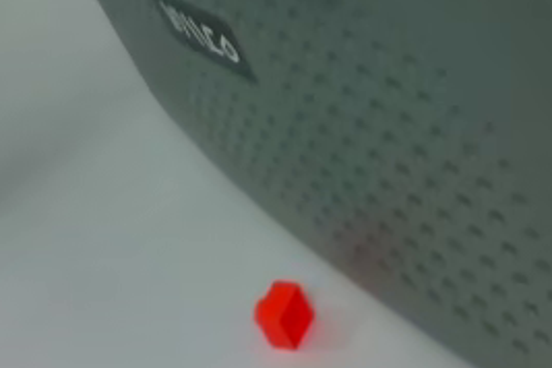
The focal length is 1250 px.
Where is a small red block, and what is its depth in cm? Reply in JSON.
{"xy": [282, 313], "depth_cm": 38.7}
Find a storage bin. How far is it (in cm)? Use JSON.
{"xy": [517, 60], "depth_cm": 22.2}
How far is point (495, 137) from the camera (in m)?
0.246
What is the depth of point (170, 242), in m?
0.459
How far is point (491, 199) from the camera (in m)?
0.266
